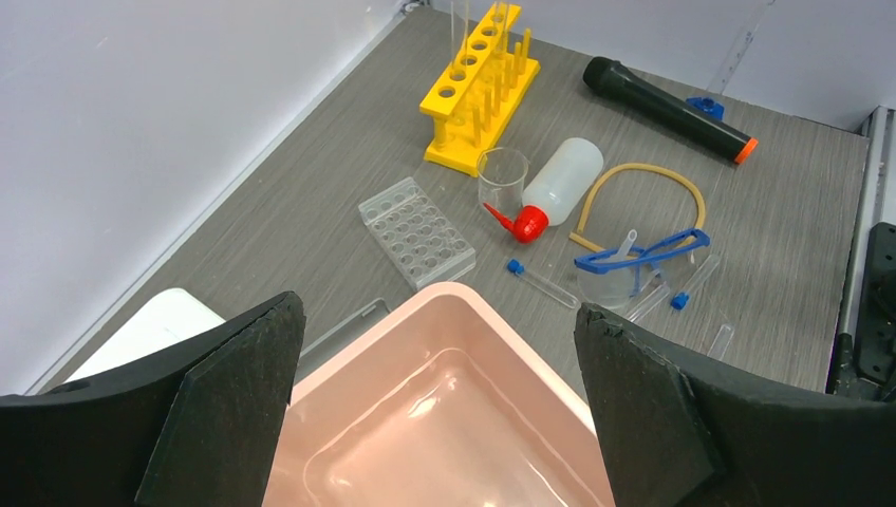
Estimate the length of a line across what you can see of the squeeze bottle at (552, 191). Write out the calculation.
Actual span: about 5.7 cm
Opposite edges: (538, 173), (569, 212)
Span in pixels = sqrt((569 - 538)^2 + (212 - 173)^2) = 50 px
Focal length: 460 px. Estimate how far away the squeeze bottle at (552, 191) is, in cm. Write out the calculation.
Distance from the camera = focal length * actual span / span in pixels = 460 * 5.7 / 50 = 52.4 cm
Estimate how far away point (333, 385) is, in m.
0.337
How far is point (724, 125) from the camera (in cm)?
57.7
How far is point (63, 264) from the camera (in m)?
0.478
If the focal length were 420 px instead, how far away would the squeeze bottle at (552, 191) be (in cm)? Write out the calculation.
Distance from the camera = focal length * actual span / span in pixels = 420 * 5.7 / 50 = 47.9 cm
